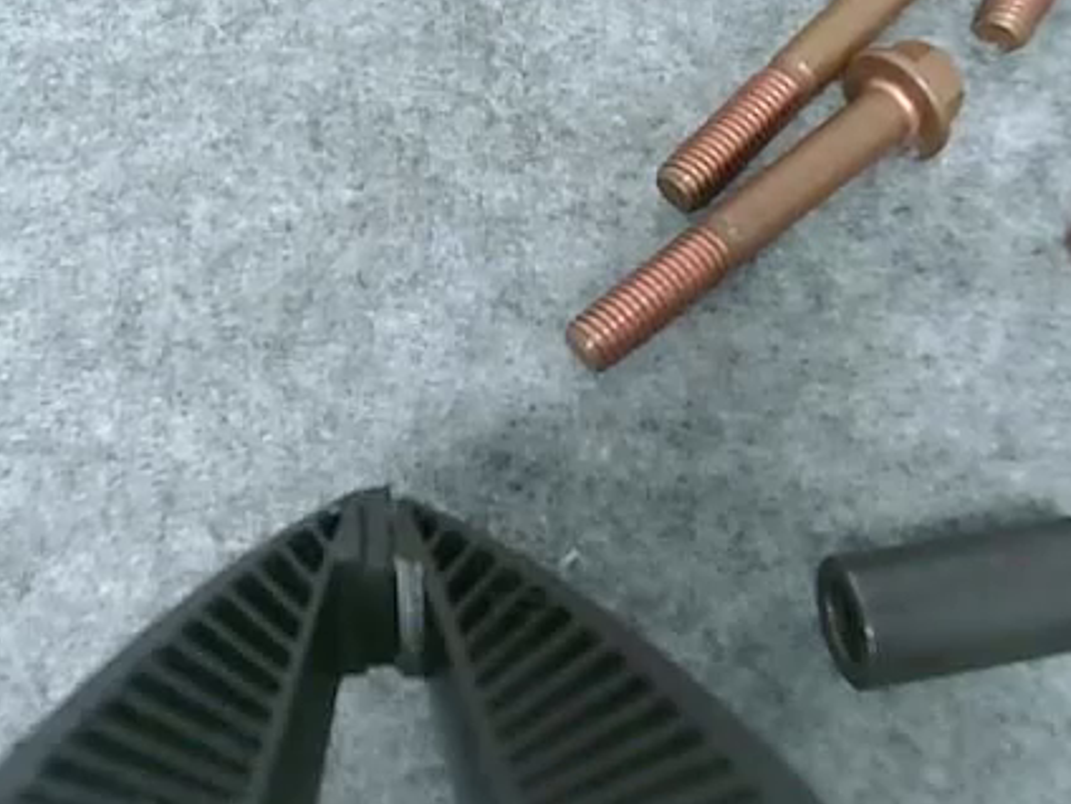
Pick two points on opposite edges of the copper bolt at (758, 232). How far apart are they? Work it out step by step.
True size ≈ 7.1 cm
Edge pixels: (620, 360), (949, 57)
Apparent size = √((949 - 620)² + (360 - 57)²) = 447 px
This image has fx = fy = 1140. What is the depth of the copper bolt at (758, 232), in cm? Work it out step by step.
Depth = focal length × true size / apparent size = 1140 × 7.1 / 447 = 18.1 cm
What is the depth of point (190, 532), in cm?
17.1
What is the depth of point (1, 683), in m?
0.163
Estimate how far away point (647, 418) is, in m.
0.175
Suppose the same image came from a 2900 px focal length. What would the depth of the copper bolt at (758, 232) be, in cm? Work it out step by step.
Depth = focal length × true size / apparent size = 2900 × 7.1 / 447 = 46.1 cm
